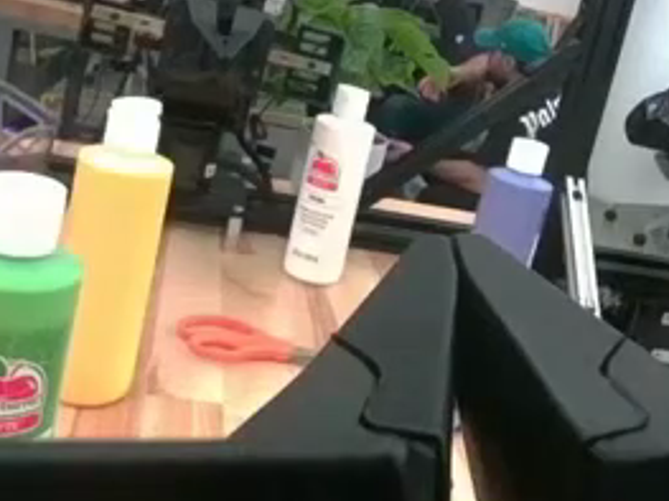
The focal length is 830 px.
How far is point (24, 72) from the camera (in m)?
2.108
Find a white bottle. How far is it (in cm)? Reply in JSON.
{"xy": [342, 136], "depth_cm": 65.1}
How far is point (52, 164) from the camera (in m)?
0.778
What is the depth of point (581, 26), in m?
0.812
